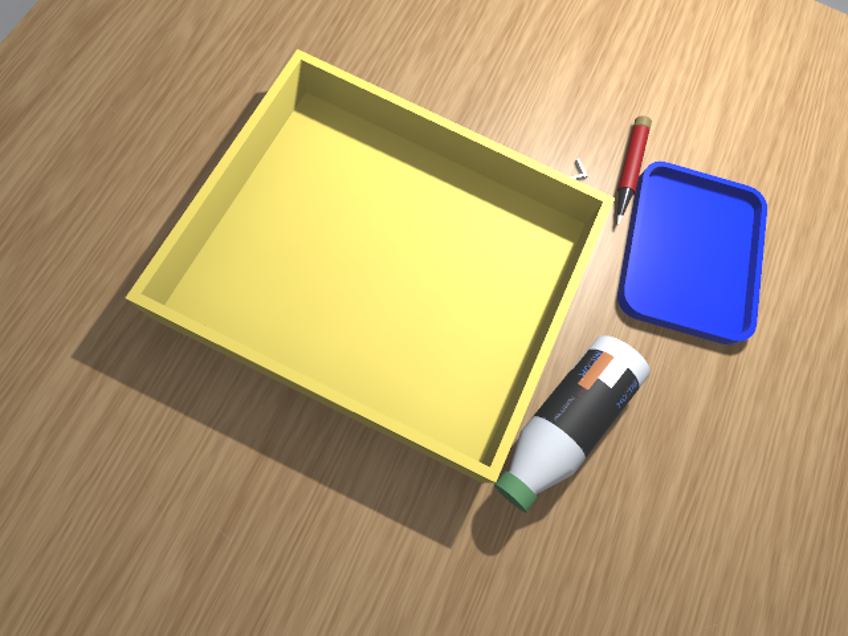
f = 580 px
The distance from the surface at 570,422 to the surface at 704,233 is 24.1 centimeters.
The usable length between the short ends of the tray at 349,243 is 28.1 centimeters.
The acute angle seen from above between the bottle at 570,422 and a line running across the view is 48 degrees.
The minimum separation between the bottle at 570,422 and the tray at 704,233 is 4.6 centimeters.
